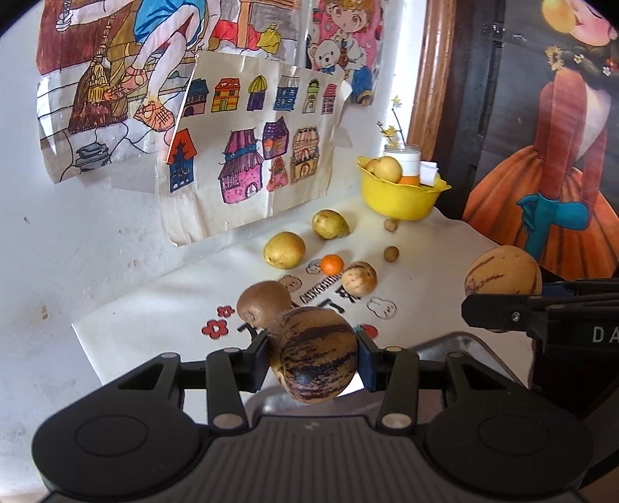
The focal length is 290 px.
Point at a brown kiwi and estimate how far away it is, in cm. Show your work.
Location: (263, 301)
Edge pixels: (242, 319), (284, 286)
Span in the image = sqrt((284 - 242)**2 + (319 - 286)**2) = 53 px
Real span ~ 6.1 cm
Distance = focal length * real span / span in the image = 290 * 6.1 / 53 = 33.4 cm
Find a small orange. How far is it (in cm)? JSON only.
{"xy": [332, 264], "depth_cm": 41.7}
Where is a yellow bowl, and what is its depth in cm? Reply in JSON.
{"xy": [396, 201], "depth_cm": 56.3}
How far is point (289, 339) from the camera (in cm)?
12.1
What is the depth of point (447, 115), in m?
0.704
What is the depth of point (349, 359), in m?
0.120
